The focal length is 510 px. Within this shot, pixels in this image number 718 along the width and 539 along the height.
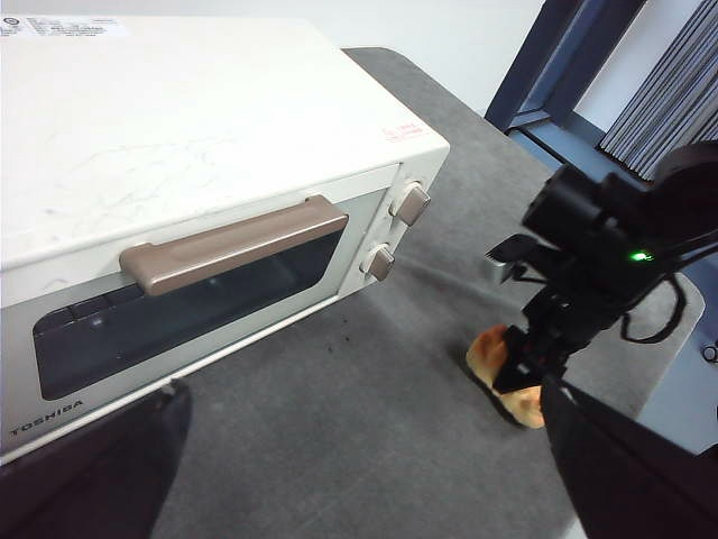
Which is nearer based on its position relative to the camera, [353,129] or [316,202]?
[316,202]

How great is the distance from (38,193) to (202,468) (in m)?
0.233

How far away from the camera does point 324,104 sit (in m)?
0.388

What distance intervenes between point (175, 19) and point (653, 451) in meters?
0.430

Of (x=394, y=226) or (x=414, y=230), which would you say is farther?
(x=414, y=230)

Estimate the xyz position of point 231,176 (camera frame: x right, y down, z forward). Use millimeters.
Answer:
(-78, -53, 292)

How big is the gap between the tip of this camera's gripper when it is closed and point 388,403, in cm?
36.6

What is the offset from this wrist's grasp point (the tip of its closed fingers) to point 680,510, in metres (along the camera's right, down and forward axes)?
(0.045, 0.006, -0.048)

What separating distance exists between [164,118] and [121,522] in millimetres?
263

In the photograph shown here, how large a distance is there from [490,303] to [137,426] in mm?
568

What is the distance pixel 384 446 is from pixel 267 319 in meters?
0.150

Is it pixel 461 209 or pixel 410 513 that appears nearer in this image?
pixel 410 513

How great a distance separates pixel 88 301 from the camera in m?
0.263

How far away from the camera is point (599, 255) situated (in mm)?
378

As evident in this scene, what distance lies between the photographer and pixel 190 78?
346mm

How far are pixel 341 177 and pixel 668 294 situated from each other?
2.222 ft

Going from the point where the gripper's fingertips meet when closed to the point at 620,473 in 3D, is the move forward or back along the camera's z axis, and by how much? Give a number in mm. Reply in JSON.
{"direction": "back", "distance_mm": 34}

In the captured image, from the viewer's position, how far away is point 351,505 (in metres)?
0.398

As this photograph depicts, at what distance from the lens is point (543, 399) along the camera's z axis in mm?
121

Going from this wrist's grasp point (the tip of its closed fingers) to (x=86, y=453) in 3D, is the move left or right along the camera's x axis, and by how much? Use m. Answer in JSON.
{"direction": "left", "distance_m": 0.048}

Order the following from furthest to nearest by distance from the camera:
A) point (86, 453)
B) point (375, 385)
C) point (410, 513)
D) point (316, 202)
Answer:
point (375, 385)
point (410, 513)
point (316, 202)
point (86, 453)

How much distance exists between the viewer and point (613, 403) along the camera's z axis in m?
0.586

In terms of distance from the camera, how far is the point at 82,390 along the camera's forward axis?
0.320 m

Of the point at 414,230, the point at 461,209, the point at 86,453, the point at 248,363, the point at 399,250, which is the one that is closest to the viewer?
the point at 86,453

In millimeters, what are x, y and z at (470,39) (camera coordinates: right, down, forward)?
(271, -606, 1347)

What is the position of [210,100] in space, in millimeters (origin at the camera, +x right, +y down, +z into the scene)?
(-104, -112, 337)

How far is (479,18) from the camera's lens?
1.309 metres
